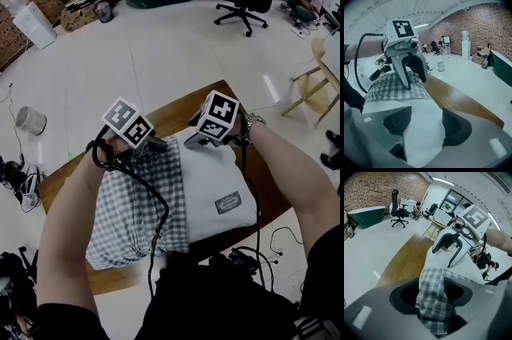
Between the point at x=413, y=228 and the point at x=422, y=220, the lens is nearest to the point at x=413, y=228.
In this photo, of the point at x=386, y=263 and the point at x=457, y=255, the more distant one is the point at x=386, y=263.
In camera coordinates, the point at x=465, y=250 has a depth of 4.6 inches.
Looking through the camera, the point at x=470, y=245 is about 4.4 inches away.
The real-world distance between the point at x=416, y=213 and the point at x=465, y=250 is approximately 115.7 inches.
The estimated depth of the point at x=416, y=213 from the camera is 79.1 inches.
The segment joining the point at x=413, y=228 and the point at x=457, y=255 has a length of 79.1 inches.
